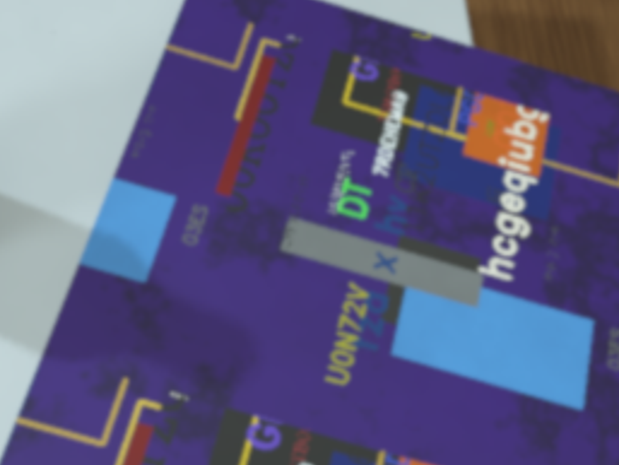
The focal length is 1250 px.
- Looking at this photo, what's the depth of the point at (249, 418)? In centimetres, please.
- It's 53.2 centimeters away.
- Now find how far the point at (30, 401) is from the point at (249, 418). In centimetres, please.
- Roughly 9.0 centimeters in a straight line.
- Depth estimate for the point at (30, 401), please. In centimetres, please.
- Roughly 51.9 centimeters from the viewpoint.
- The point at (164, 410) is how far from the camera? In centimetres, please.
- The depth is 52.7 centimeters.
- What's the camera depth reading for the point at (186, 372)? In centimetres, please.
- 53.7 centimeters, roughly.
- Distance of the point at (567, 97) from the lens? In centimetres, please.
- The camera is 65.0 centimeters from the point at (567, 97).
